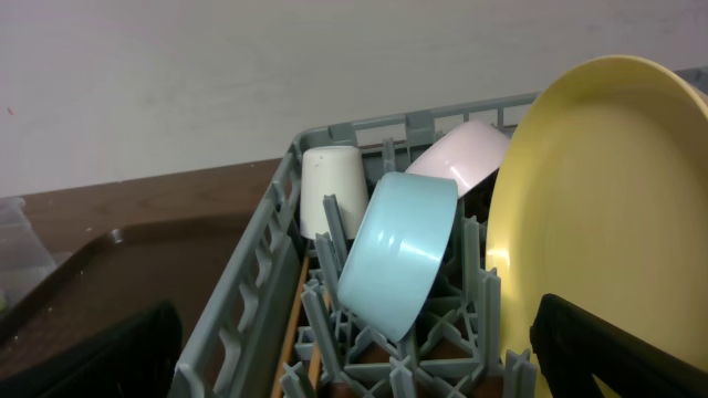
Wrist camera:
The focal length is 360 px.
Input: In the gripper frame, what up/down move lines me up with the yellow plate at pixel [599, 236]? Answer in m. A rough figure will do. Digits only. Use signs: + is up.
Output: -0.03
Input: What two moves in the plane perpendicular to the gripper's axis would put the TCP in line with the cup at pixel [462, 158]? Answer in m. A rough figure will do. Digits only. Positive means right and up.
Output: (0.09, -0.02)
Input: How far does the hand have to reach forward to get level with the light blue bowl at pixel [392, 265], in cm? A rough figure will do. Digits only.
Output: 10
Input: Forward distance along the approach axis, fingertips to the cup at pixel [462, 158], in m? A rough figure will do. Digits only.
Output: 0.20
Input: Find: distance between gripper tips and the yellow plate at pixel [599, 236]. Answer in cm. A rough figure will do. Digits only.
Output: 16
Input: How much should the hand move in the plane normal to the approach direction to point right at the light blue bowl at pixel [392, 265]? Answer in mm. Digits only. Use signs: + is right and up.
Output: (23, -50)
